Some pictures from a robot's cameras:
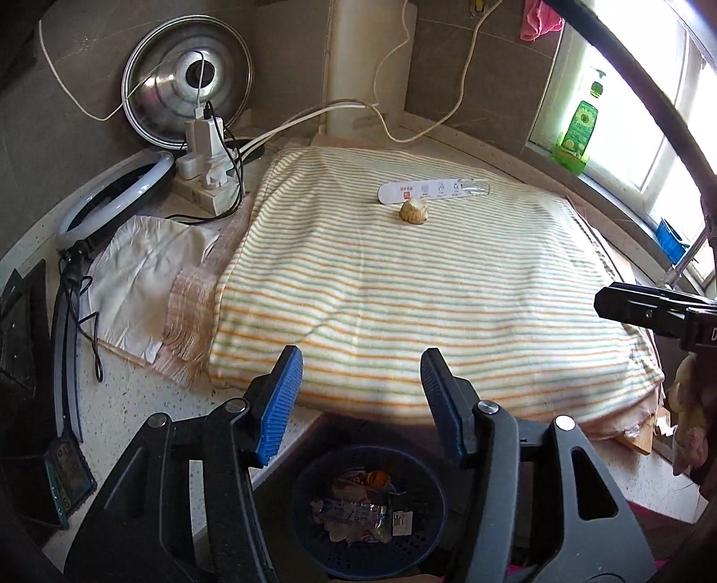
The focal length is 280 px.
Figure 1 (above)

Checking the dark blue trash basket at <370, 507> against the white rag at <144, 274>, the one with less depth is the white rag.
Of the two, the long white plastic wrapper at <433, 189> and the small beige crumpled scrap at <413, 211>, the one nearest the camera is the small beige crumpled scrap.
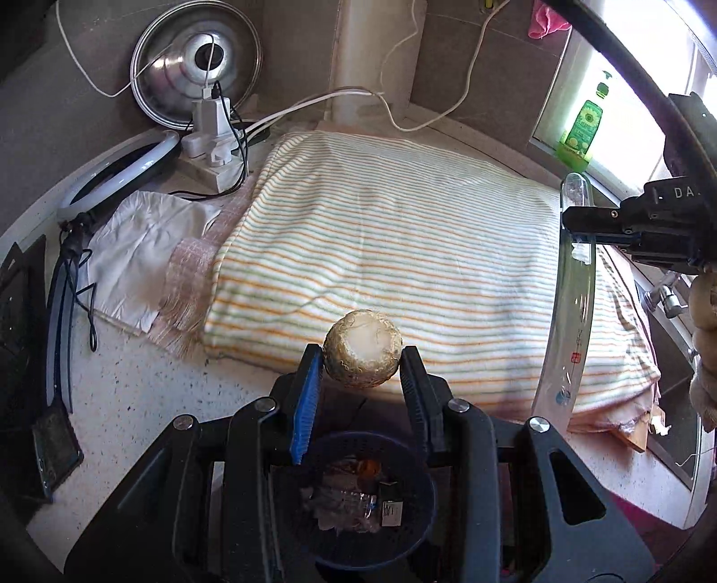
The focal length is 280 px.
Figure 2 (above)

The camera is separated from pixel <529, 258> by 30.9 cm.
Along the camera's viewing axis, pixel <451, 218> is 33.5 cm out.
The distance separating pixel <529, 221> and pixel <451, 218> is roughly 15.7 cm.
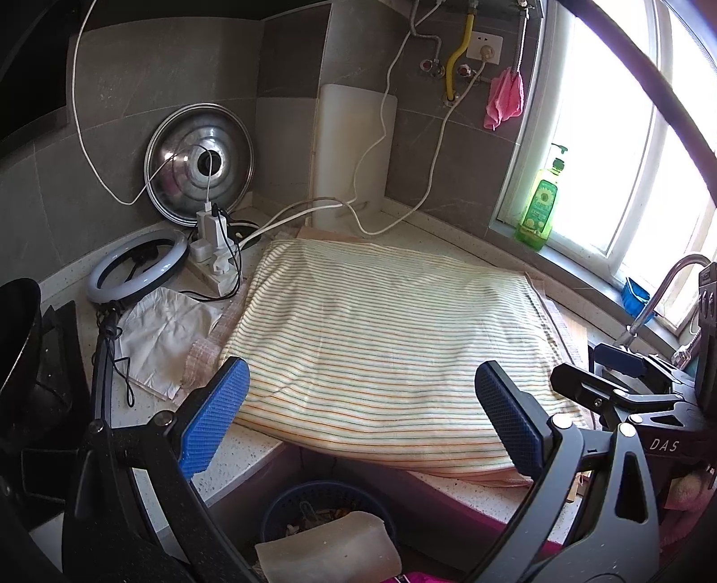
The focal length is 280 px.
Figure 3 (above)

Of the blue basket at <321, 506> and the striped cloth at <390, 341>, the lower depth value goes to the striped cloth.
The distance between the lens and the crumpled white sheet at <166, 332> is 35.8 cm.
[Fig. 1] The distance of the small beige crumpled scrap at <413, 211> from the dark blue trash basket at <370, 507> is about 55.1 cm.
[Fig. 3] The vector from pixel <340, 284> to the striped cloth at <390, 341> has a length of 14.6 cm.
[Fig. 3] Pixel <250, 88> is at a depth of 54.8 cm.
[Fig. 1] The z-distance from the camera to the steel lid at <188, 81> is 33.6 cm.
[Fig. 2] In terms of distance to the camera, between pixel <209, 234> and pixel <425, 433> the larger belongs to pixel <209, 234>.
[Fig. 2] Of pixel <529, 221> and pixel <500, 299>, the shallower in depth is pixel <500, 299>.
